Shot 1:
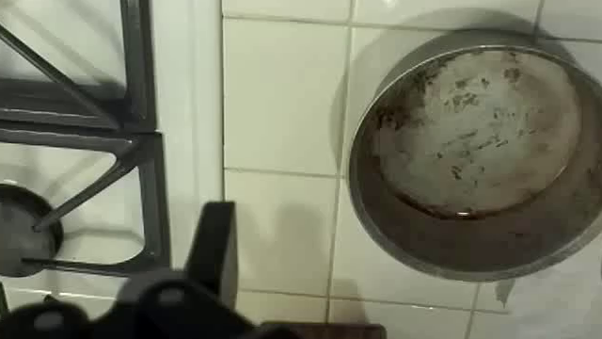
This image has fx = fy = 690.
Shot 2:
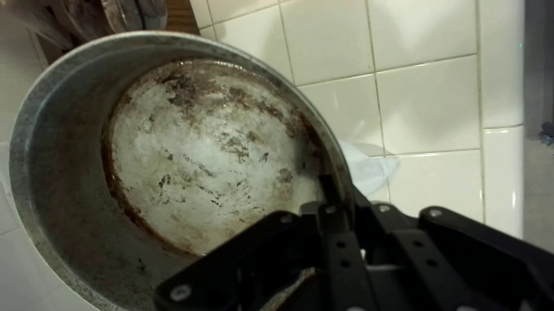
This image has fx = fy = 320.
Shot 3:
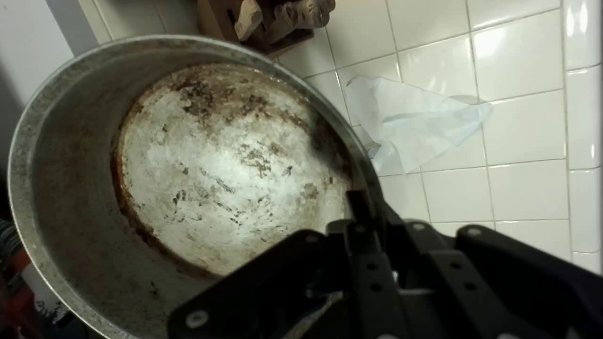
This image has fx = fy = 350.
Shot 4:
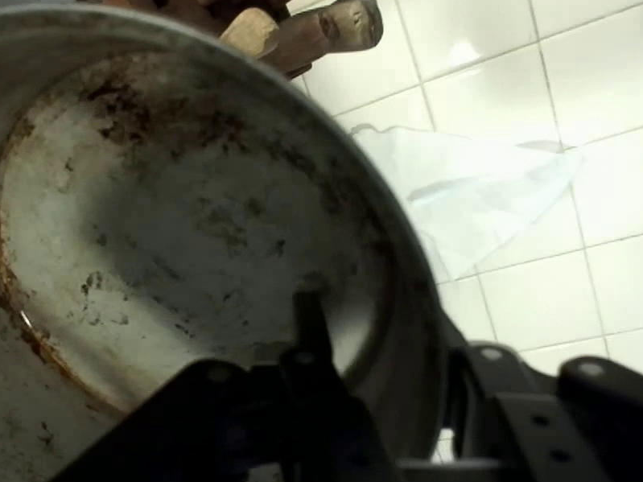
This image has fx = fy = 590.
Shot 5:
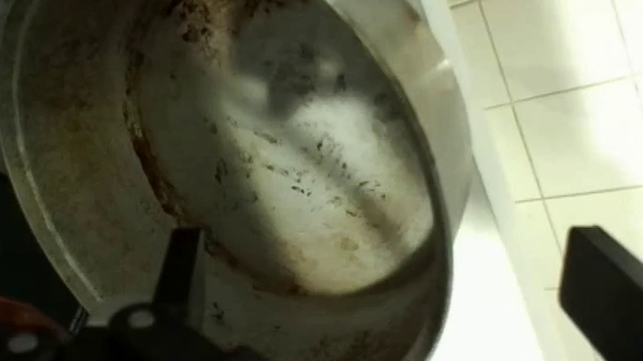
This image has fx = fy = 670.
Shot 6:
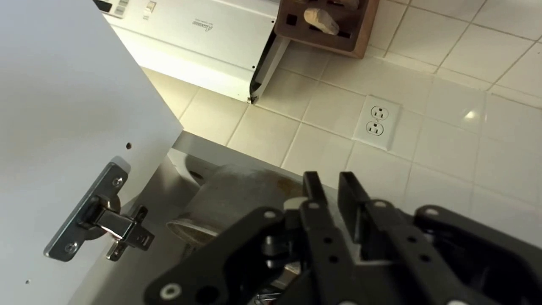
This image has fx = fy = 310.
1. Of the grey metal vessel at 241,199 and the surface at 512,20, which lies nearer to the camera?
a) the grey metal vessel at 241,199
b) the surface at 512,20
a) the grey metal vessel at 241,199
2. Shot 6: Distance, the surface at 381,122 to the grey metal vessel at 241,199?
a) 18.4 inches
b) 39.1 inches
a) 18.4 inches
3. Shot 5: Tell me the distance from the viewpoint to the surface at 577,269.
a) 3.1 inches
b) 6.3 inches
b) 6.3 inches
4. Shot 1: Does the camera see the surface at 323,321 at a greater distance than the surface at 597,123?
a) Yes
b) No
a) Yes
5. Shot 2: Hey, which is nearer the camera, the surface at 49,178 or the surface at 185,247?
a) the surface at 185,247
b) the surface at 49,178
b) the surface at 49,178
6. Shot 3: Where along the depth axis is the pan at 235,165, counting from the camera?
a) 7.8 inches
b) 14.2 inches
a) 7.8 inches
